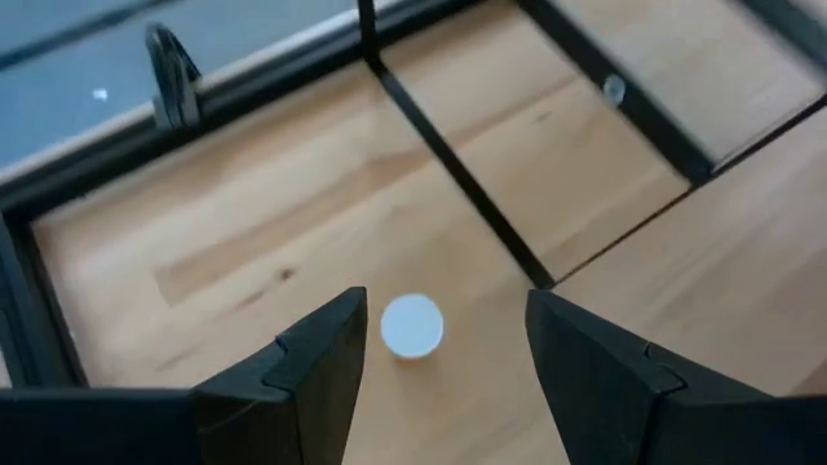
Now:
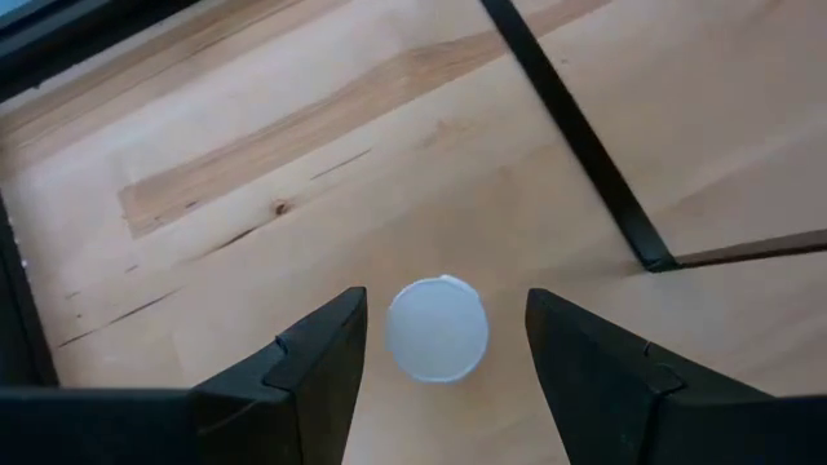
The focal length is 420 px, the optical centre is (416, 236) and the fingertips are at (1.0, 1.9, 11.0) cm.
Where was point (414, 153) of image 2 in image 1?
[379, 228]
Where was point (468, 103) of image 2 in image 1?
[412, 193]
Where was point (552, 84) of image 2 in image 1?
[466, 178]
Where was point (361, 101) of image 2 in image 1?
[339, 195]
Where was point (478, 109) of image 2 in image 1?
[420, 196]
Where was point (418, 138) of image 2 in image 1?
[380, 218]
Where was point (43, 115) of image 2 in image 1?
[88, 218]
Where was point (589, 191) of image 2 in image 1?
[498, 245]
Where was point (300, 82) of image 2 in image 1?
[294, 184]
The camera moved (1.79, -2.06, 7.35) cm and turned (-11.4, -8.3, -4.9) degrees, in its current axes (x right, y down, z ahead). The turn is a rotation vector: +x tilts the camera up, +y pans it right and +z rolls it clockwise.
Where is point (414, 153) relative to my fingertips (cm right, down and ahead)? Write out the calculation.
Match in image 1: (379, 228)
Lens distortion: small
Without the rotation = (379, 228) rotated by (11.4, 8.3, 4.9) degrees = (444, 142)
Shift in x = 444 - 414 = 30 px
Pixels from centre = 444 - 416 = 28 px
Depth = (focal length * move right - pixels from centre * move ahead) / shift = (420 * 1.79 - 28 * 7.35) / 30 = (751.8 - 205.8) / 30 = 546 / 30 = 18.2 cm
Right of the camera = (x - centre x) * depth / focal length = (414 - 416) * 18.2 / 420 = -0.1 cm
Down from the camera = (y - centre y) * depth / focal length = (153 - 236) * 18.2 / 420 = -3.6 cm
From the fingertips = (right, down, depth) - fingertips = (-0.1, -3.6, 18.2) - (1.0, 1.9, 11.0) = (-1.1, -5.5, 7.2) cm
If I closed now, would that point be between the fingertips? no
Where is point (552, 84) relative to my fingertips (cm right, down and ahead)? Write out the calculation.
Match in image 1: (466, 178)
Lens distortion: small
Without the rotation = (466, 178) rotated by (11.4, 8.3, 4.9) degrees = (542, 94)
Shift in x = 542 - 552 = -10 px
Pixels from centre = 542 - 416 = 126 px
Depth = (focal length * move right - pixels from centre * move ahead) / shift = (420 * 1.79 - 126 * 7.35) / (-10) = (751.8 - 926.1) / (-10) = -174.3 / (-10) = 17.4 cm
Right of the camera = (x - centre x) * depth / focal length = (552 - 416) * 17.4 / 420 = 5.6 cm
Down from the camera = (y - centre y) * depth / focal length = (84 - 236) * 17.4 / 420 = -6.3 cm
From the fingertips = (right, down, depth) - fingertips = (5.6, -6.3, 17.4) - (1.0, 1.9, 11.0) = (4.6, -8.2, 6.4) cm
If I closed now, would that point be between the fingertips? no
